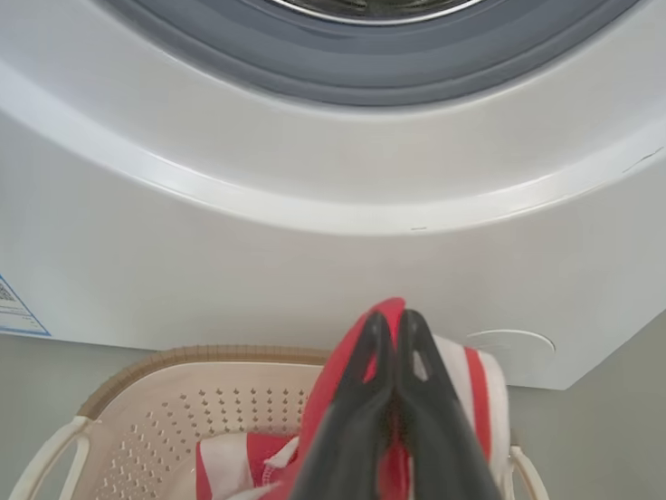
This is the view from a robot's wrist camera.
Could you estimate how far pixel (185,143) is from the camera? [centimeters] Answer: About 26.0 centimeters.
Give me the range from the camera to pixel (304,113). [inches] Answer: About 9.4 inches.
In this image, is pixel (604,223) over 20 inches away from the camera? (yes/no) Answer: No.
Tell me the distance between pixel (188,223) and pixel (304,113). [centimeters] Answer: About 10.4 centimeters.
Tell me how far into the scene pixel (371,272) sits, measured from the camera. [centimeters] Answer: About 31.1 centimeters.
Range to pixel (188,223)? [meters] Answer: About 0.287 meters.
